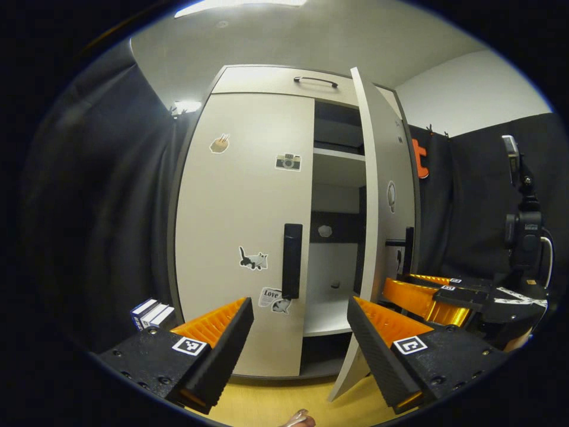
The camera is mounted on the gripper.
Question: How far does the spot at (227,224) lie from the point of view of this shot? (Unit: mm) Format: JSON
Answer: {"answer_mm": 324}

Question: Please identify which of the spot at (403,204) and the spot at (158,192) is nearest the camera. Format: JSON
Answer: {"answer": "spot at (403,204)"}

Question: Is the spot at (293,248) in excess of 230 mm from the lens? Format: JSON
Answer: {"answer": true}

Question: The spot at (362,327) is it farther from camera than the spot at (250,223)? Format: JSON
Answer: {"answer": false}

